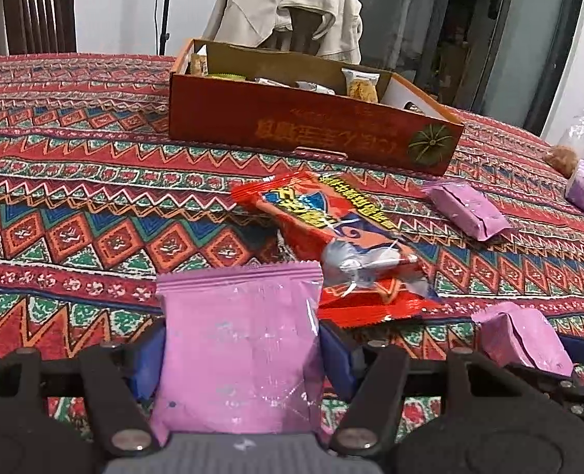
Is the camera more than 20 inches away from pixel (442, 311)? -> Nope.
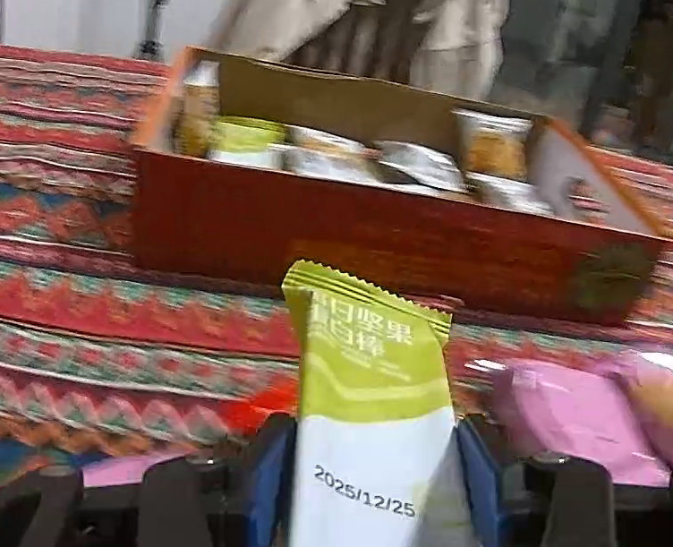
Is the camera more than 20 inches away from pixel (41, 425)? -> Nope.
